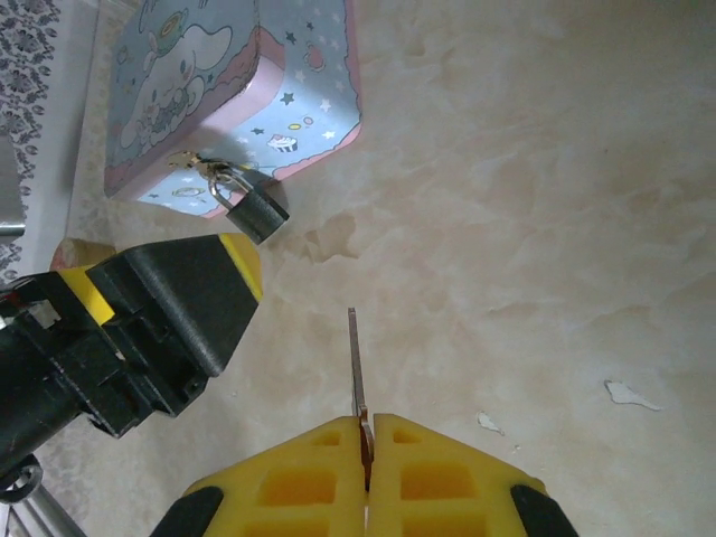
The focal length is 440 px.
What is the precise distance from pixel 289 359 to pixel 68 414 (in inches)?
4.58

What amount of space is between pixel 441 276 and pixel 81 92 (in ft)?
2.346

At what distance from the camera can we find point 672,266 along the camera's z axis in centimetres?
14.4

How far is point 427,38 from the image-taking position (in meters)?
0.224

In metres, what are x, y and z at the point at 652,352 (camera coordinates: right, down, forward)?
(0.098, 0.026, 0.144)

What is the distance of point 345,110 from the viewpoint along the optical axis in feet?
0.774

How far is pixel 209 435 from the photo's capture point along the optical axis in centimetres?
30.7

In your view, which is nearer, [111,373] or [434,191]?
[111,373]

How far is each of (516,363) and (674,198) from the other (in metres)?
0.080

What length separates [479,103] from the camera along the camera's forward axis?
0.655ft

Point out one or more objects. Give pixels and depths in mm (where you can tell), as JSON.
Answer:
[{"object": "padlock", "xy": [255, 212], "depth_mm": 267}, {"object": "key", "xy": [355, 363]}]

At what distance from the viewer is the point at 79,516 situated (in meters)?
0.440

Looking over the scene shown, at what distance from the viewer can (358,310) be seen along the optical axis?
232 mm

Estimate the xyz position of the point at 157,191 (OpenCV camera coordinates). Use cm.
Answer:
(-13.3, -5.4, 28.9)

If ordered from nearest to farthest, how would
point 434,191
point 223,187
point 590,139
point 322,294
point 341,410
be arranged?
1. point 590,139
2. point 434,191
3. point 341,410
4. point 322,294
5. point 223,187

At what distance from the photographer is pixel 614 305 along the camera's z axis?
0.153m

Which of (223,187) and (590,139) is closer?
(590,139)

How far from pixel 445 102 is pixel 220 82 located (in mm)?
108
